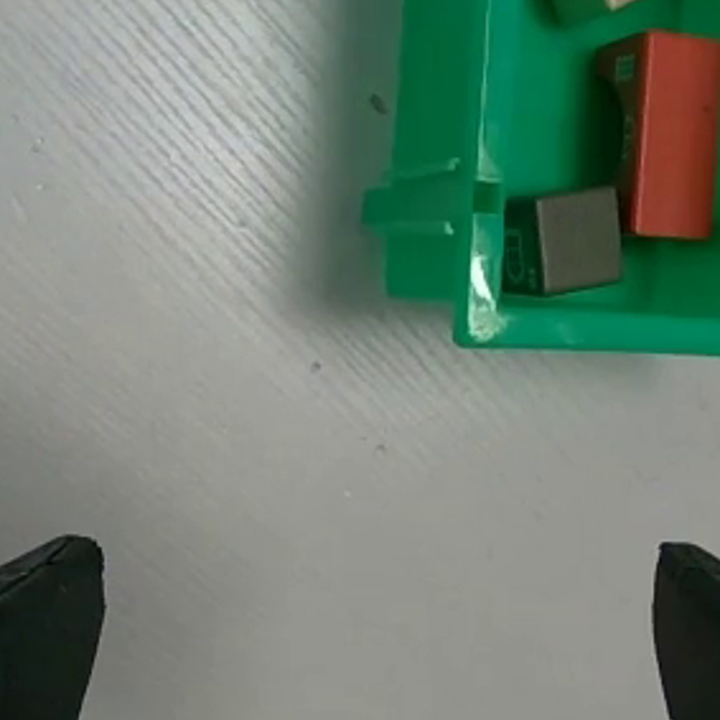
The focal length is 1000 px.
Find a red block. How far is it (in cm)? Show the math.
Position in the image: (667, 77)
Edge pixels: (661, 31), (661, 237)
Span in the image = 237 - 31 = 206 px
True span ≈ 5.9 cm
Depth = focal length × true span / span in the image = 1000 × 5.9 / 206 = 28.6 cm
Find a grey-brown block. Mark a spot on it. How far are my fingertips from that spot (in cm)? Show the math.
Where the fingertips would meet: at (372, 562), depth ≈ 14.9 cm
Grey-brown block: at (560, 235), depth ≈ 29.3 cm
Ahead = object depth - fingertip depth = 29.3 - 14.9 = 14.4 cm
Right of the fingertips ≈ 5.0 cm
Down from the fingertips ≈ -8.0 cm
Distance = √(ahead² + right² + down²) = √(14.4² + 5.0² + (-8.0)²) = 17.2 cm
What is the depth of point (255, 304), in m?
0.29
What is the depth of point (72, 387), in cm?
28.0
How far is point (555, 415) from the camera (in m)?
0.34
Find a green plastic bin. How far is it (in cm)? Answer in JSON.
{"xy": [505, 110], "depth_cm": 22.8}
